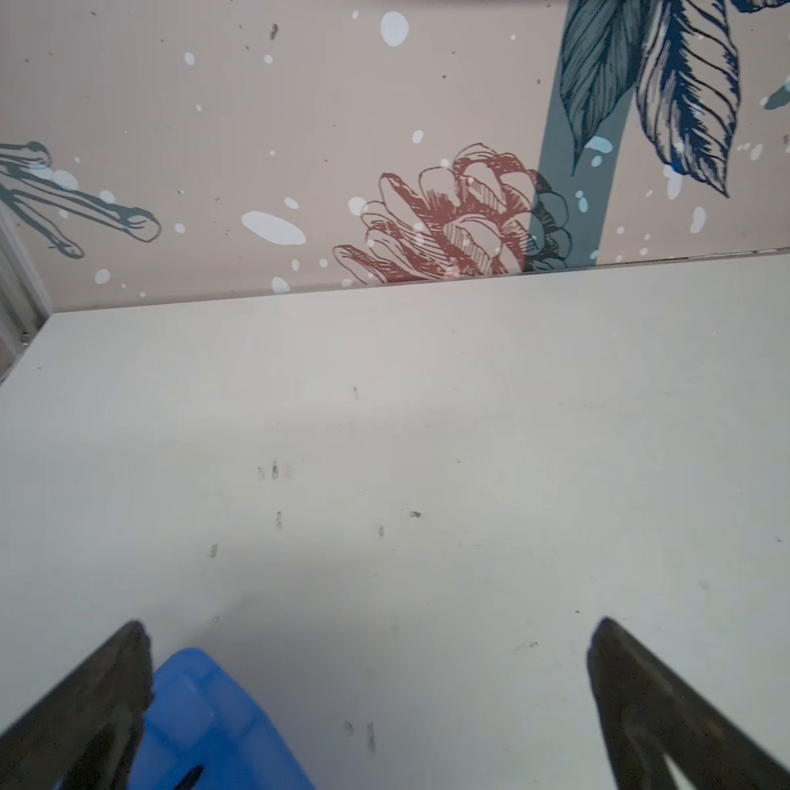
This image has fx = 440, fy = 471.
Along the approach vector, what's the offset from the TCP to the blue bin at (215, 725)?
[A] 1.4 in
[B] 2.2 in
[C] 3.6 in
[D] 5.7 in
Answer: [A] 1.4 in
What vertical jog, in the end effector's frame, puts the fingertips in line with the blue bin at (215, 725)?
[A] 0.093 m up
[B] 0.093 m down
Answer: [B] 0.093 m down
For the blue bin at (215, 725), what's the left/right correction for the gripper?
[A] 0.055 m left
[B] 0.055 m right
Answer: [A] 0.055 m left
